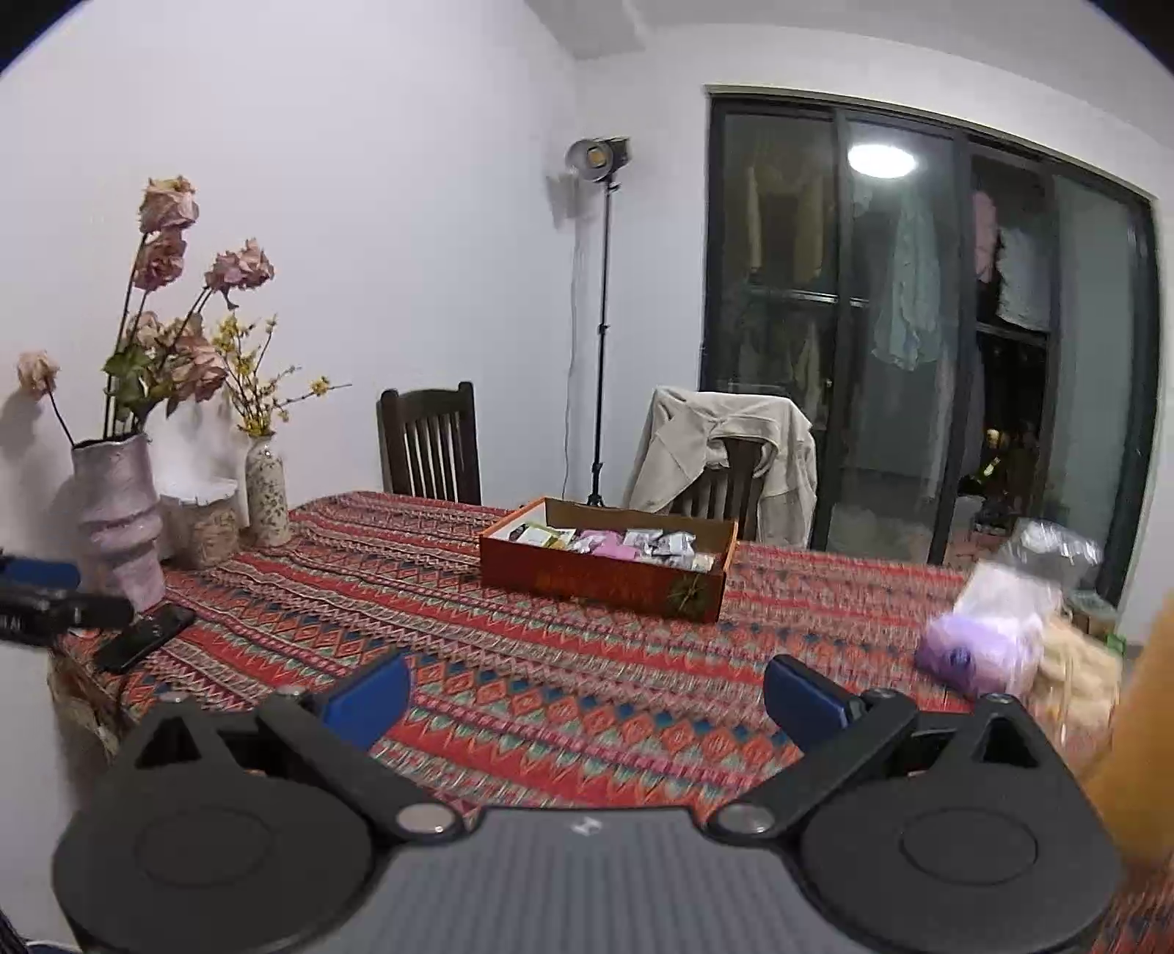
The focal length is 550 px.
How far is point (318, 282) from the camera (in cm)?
96.6
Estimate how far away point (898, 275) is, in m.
1.867
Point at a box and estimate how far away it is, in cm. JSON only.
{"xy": [646, 588], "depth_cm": 66.9}
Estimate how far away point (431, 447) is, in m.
1.430
